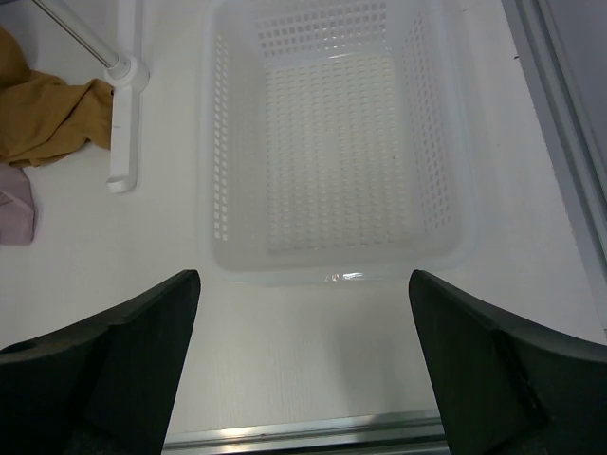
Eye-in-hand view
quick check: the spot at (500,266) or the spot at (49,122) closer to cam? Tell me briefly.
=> The spot at (500,266) is the nearer one.
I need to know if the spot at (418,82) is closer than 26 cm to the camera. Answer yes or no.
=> No.
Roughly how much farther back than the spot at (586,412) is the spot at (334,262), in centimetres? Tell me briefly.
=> Roughly 37.6 cm.
